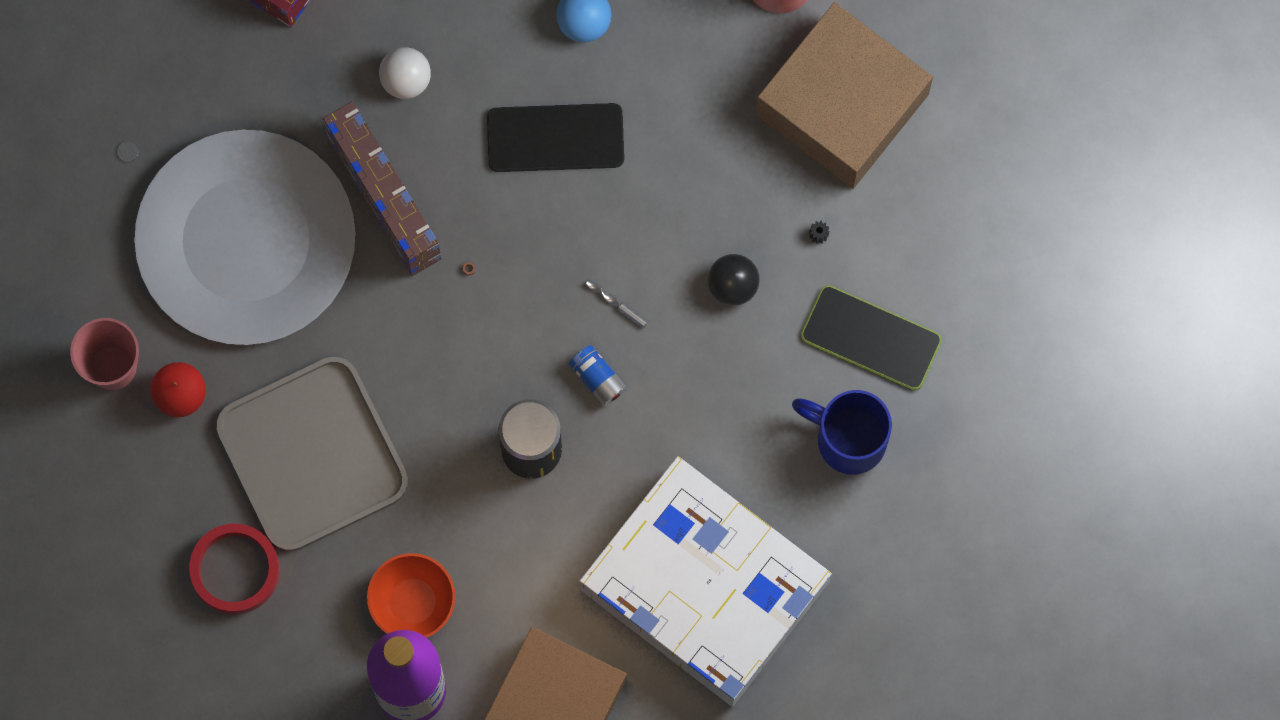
**Length of the straight line joining the ball located at 583,19 and the surface at 1225,44?
(A) 0.33 meters
(B) 0.71 meters**
(B) 0.71 meters

**what is distance of the ball located at 583,19 to the camera
(A) 3.39 meters
(B) 8.39 meters
(C) 13.20 meters
(D) 5.34 meters**
(D) 5.34 meters

**Give me the depth of the bowl located at 411,595.
(A) 5.27 meters
(B) 9.29 meters
(C) 16.39 meters
(D) 28.93 meters**
(A) 5.27 meters

**Compute the norm of the vector from the bowl located at 411,595 to the surface at 732,670.
(A) 0.36 meters
(B) 0.18 meters**
(A) 0.36 meters

**Depth reading at the surface at 1049,156?
(A) 5.37 meters
(B) 2.86 meters**
(A) 5.37 meters

**distance from camera to the box located at 705,581?
(A) 5.21 meters
(B) 2.52 meters**
(A) 5.21 meters

**how far away is the surface at 946,204 from the box located at 705,581
(A) 0.51 meters
(B) 0.98 meters
(C) 0.26 meters**
(A) 0.51 meters

**I want to know how far the surface at 1049,156 is from the surface at 199,254.
(A) 0.52 meters
(B) 0.94 meters**
(B) 0.94 meters

